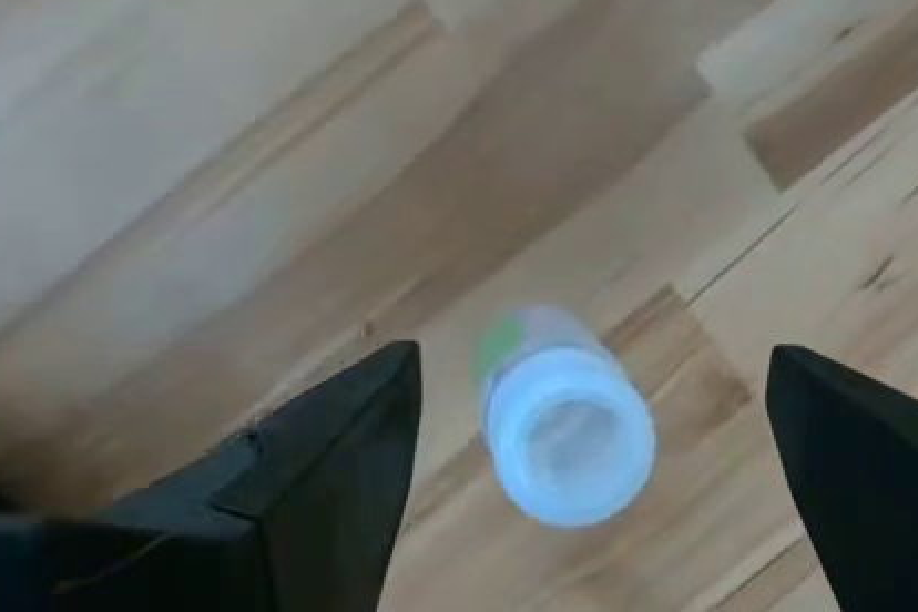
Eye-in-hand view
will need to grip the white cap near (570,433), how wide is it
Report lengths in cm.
3.1
